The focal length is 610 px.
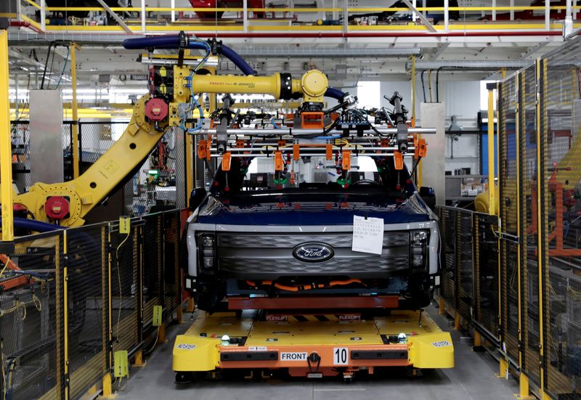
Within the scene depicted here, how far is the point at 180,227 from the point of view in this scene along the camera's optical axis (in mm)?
7914

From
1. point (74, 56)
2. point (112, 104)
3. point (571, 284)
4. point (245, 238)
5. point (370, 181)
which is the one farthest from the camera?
point (112, 104)

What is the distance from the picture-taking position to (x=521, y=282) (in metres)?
4.72

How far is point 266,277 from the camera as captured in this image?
509 centimetres

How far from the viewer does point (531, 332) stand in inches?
181

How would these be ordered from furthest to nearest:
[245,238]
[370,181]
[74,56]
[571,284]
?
1. [74,56]
2. [370,181]
3. [245,238]
4. [571,284]

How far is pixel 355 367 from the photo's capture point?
211 inches

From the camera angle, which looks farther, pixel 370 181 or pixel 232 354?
pixel 370 181

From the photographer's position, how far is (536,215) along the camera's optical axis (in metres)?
4.38

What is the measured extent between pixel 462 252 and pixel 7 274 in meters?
4.91

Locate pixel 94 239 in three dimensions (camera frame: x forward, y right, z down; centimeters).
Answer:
(467, -150, 30)

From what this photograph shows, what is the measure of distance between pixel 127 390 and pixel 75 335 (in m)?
1.07

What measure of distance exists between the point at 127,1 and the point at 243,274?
27.5 ft

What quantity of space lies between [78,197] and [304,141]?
8.14ft

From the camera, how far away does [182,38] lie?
590 cm

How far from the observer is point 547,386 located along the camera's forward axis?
14.0 feet

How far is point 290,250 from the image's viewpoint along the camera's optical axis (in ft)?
16.7

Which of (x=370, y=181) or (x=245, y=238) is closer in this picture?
(x=245, y=238)

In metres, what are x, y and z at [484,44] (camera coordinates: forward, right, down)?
(9.77, 3.12, -2.50)

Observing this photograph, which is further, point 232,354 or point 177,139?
point 177,139

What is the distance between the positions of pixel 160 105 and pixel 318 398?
3.27 m

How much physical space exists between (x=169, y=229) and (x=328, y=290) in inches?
99.8

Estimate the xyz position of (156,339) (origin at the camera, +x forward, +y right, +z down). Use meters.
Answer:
(6.73, -1.48, 1.54)
